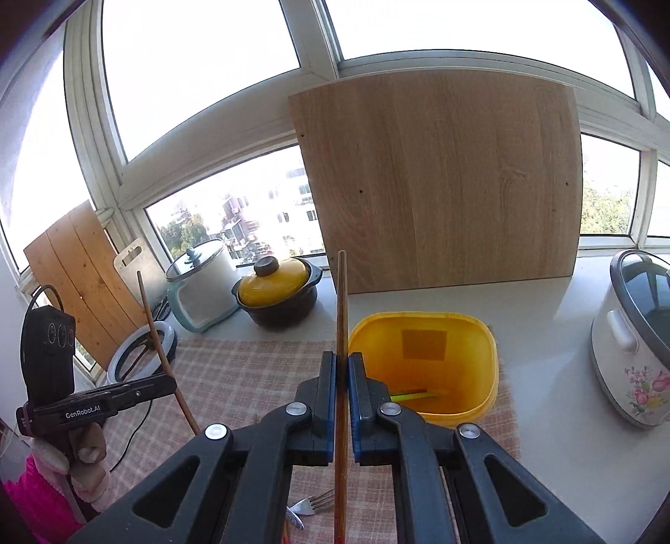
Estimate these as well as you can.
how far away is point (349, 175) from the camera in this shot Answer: 41.0 centimetres.
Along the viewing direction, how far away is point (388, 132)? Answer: 35.6 centimetres.
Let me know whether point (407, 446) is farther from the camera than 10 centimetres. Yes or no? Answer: No.
